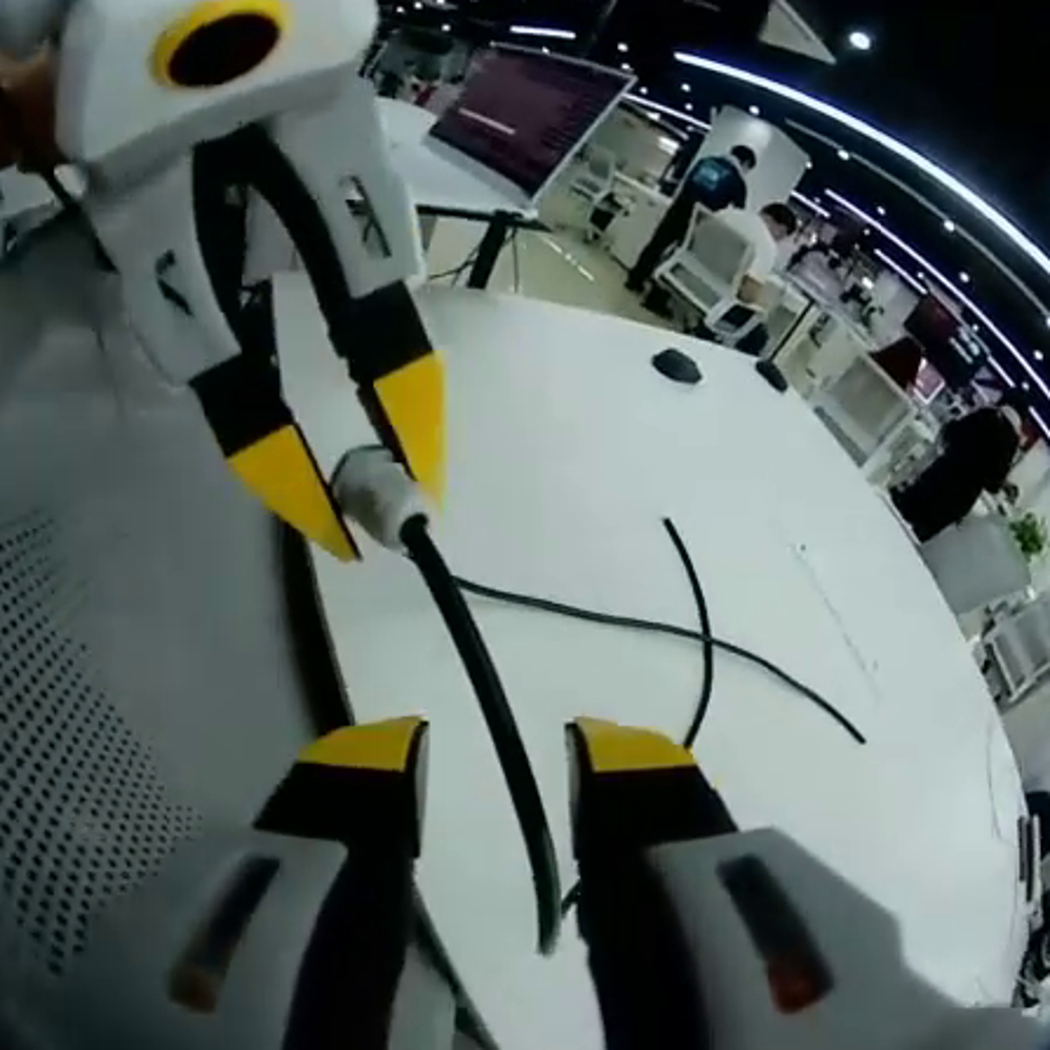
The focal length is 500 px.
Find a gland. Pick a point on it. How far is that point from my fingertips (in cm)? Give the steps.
Where the fingertips would meet: pixel (518, 732), depth ~ 12.5 cm
Gland: pixel (374, 489), depth ~ 12.3 cm
Forward = object depth - fingertip depth = 12.3 - 12.5 = -0.2 cm
Right of the fingertips ~ -3.7 cm
Down from the fingertips ~ -6.6 cm
Straight-line distance = sqrt(forward**2 + right**2 + down**2) = sqrt((-0.2)**2 + (-3.7)**2 + (-6.6)**2) = 7.6 cm
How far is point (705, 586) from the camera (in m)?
0.45
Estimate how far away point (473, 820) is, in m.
0.24
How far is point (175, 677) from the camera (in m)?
0.23
